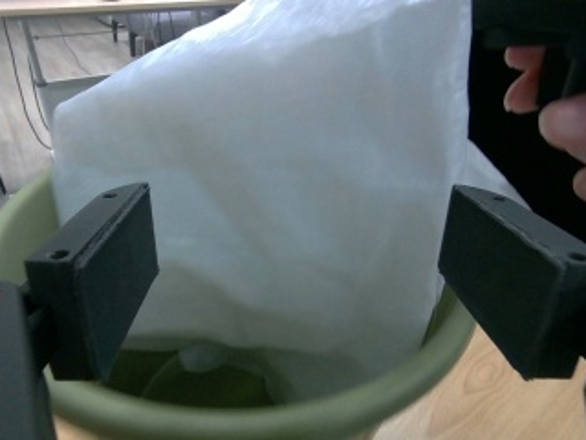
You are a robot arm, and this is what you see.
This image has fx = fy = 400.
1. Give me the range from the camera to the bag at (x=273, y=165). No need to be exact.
The depth is 17 cm.
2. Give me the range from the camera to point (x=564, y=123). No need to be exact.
The depth is 12 cm.
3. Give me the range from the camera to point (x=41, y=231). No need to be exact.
The depth is 19 cm.
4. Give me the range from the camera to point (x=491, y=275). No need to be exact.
The depth is 9 cm.
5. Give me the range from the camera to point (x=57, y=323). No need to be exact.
The depth is 7 cm.
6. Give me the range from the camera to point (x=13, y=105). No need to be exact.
The depth is 238 cm.
